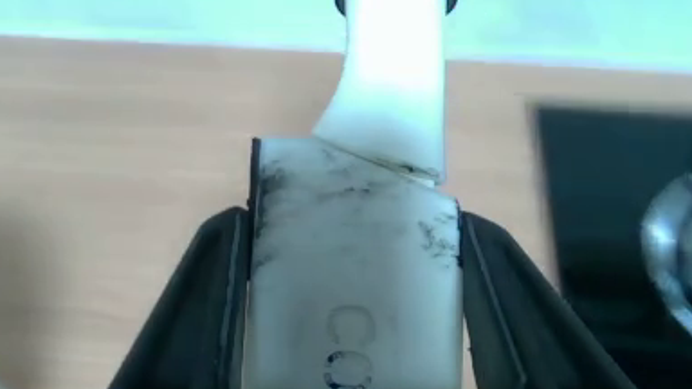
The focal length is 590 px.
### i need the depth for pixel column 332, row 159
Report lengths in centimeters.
I'd say 14.0 centimeters.

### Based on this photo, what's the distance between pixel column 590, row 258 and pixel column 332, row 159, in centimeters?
That's roughly 33.2 centimeters.

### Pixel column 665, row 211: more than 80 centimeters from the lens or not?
Nope.

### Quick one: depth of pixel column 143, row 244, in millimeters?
Roughly 429 millimeters from the viewpoint.

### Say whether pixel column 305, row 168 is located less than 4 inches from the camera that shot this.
Nope.

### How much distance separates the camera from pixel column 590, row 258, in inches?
16.5 inches or so.

